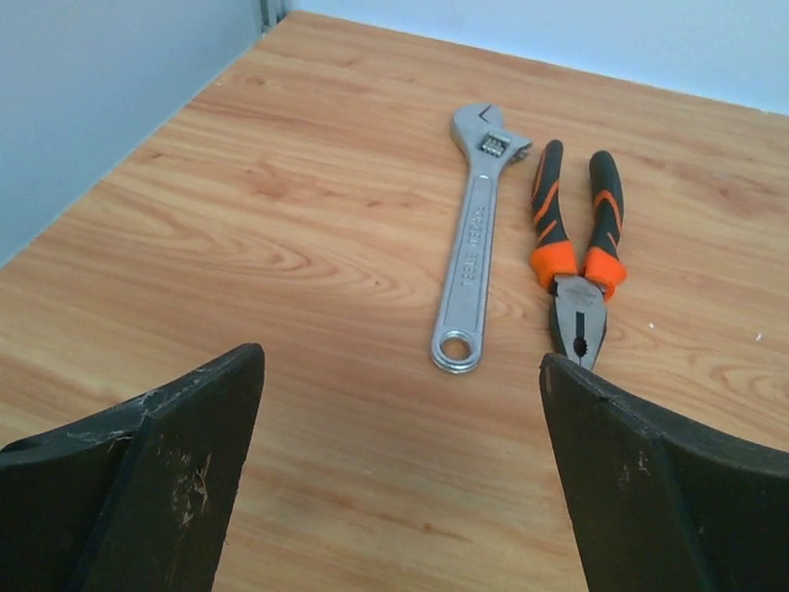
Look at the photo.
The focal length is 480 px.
What direction, left or right, puts the gripper in line with the wrench?
My answer: right.
For the pliers, what's the left/right correction for the gripper?
0.094 m right, approximately.
Would a 0.1 m advance of the TCP along its approach vector fall short of the wrench?
Yes.
How far away along the pointing direction is the pliers from the gripper fingertips?
The pliers: 0.080 m.
